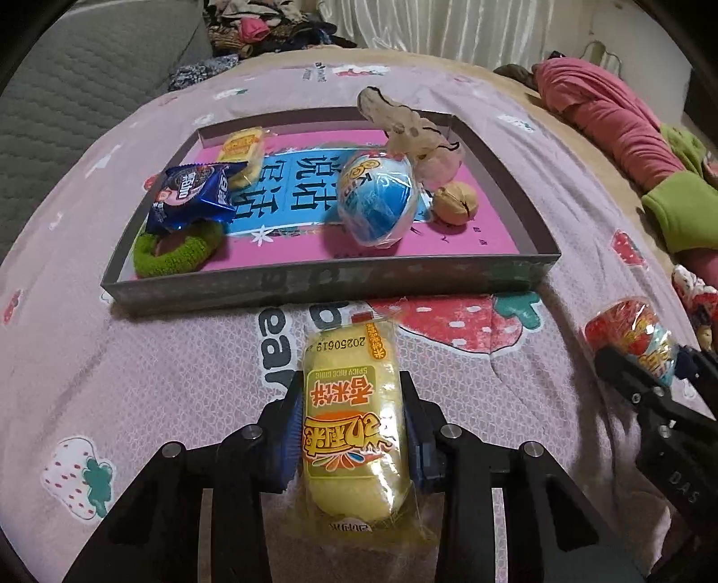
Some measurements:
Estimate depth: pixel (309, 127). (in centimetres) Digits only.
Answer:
26.1
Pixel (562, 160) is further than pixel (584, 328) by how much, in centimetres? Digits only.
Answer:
14.6
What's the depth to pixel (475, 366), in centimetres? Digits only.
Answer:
13.2
